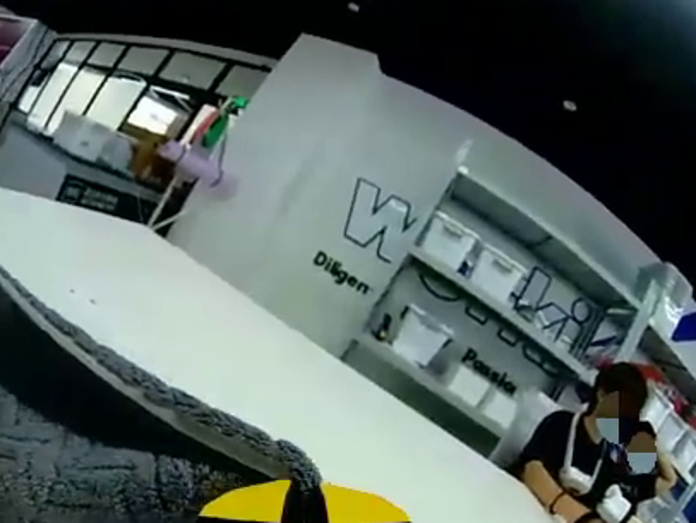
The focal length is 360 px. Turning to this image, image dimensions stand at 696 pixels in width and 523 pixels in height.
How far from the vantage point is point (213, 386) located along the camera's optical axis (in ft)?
1.287

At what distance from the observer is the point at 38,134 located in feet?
6.029

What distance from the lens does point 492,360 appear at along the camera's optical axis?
2.413 meters

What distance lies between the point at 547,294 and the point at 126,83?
5433mm

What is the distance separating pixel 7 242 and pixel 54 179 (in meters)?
1.909

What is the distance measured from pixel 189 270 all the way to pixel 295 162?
6.518 feet

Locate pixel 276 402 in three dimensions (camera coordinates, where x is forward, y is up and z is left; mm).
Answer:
(458, -190, 94)

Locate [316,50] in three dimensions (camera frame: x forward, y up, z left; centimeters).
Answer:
(274.4, 183.3, 20.3)

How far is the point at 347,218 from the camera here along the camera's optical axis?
2683 millimetres

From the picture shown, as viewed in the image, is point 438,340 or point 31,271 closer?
point 31,271

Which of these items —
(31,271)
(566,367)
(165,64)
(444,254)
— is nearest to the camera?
(31,271)

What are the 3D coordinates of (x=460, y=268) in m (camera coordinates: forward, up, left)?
(2.041, -0.025, -0.652)

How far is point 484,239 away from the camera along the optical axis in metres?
2.507

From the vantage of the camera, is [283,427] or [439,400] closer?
[283,427]

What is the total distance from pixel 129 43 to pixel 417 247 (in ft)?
17.199

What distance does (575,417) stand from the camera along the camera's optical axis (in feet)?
3.234

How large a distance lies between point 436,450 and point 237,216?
237.9 cm

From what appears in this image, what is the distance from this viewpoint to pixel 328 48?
2744 mm

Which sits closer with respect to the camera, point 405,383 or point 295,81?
point 405,383

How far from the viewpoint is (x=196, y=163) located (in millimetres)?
2182

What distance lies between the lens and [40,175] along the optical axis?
1.683 metres

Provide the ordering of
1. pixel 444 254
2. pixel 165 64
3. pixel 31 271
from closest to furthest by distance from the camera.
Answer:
pixel 31 271 < pixel 444 254 < pixel 165 64

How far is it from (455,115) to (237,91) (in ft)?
7.677
